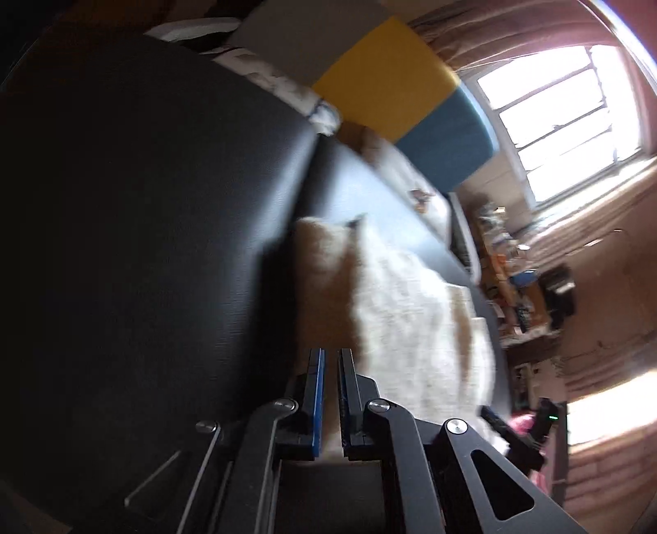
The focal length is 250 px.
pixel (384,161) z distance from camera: 74.4 cm
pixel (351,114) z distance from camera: 75.4 cm
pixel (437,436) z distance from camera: 6.5 cm
